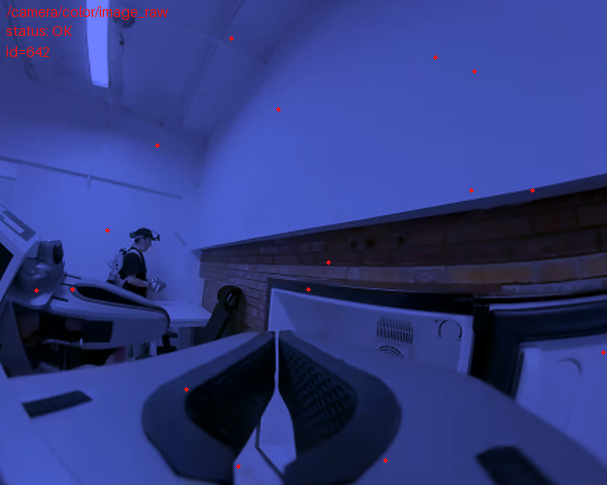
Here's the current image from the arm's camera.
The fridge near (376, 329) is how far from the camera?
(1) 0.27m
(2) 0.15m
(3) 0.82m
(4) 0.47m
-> (4)
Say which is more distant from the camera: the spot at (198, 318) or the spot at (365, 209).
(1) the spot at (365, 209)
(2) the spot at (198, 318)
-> (2)
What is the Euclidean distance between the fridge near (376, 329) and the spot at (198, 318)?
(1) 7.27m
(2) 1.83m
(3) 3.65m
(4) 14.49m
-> (2)
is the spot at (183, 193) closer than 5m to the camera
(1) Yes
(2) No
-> (1)
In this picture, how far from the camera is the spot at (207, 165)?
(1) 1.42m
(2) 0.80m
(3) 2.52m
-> (3)
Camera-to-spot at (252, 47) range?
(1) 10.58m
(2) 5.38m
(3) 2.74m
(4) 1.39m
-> (4)
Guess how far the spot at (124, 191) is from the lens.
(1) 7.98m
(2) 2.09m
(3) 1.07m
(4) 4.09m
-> (2)
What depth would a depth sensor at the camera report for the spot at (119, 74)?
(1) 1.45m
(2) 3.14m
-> (1)
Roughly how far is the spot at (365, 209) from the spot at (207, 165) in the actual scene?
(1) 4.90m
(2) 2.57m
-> (2)
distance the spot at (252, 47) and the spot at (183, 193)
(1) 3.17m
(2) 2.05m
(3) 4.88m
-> (2)
